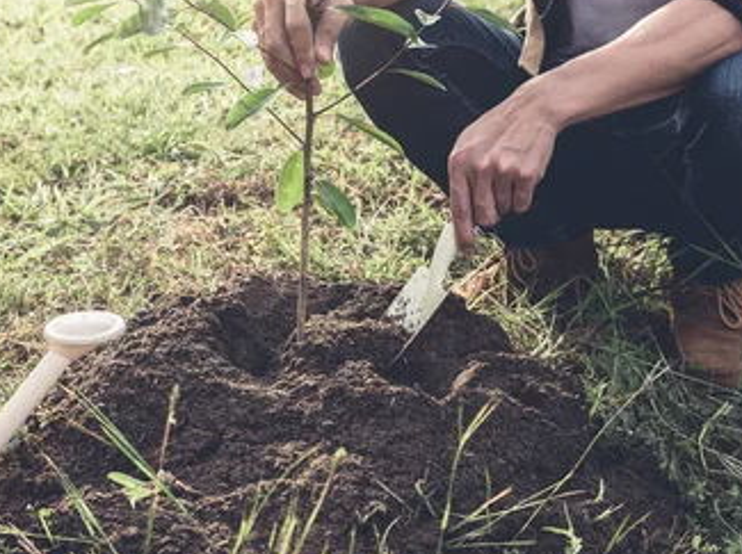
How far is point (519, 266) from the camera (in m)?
2.191
